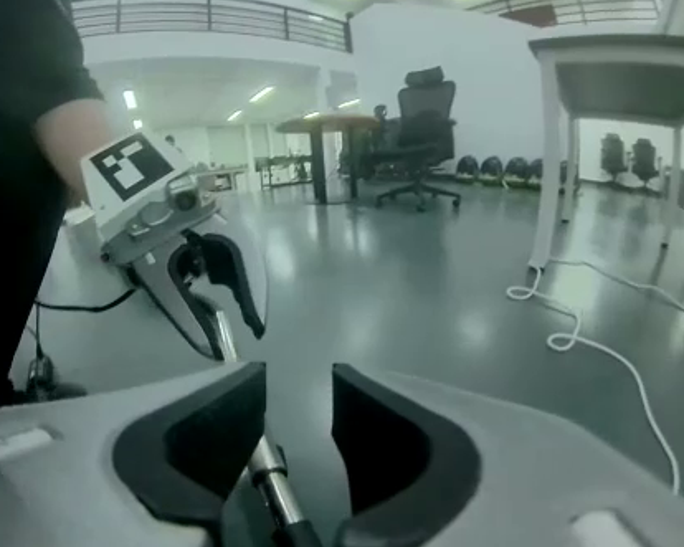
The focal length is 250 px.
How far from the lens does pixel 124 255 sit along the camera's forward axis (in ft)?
0.508

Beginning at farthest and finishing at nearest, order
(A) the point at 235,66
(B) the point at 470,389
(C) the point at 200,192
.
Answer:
(A) the point at 235,66 → (B) the point at 470,389 → (C) the point at 200,192

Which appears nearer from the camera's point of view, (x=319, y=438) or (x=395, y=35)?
(x=319, y=438)

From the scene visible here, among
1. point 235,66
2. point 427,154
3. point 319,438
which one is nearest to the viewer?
point 319,438

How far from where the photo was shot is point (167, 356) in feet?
1.617

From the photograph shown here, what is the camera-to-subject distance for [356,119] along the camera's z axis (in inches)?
70.67

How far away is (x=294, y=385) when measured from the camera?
1.496ft

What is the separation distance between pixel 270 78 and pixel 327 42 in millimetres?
1379

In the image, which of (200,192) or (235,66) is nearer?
(200,192)

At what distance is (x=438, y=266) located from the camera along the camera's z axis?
914mm

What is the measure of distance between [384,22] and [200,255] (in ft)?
17.635

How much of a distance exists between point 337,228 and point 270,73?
4162mm

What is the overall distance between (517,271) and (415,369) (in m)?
0.626

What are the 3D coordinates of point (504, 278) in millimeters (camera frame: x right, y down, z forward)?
(553, 29, 803)

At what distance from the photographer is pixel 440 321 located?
0.629 metres

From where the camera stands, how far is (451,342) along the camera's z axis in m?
0.556

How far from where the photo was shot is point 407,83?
1.836 meters

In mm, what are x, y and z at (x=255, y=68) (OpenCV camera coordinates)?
(-1382, -3504, 3233)

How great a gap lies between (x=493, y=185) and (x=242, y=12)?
483.7cm

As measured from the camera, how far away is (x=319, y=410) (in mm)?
410

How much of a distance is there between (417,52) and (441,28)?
0.545 metres

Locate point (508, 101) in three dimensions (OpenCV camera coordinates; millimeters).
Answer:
(2380, -2217, 2700)

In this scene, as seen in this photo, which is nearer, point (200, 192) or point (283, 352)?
point (200, 192)
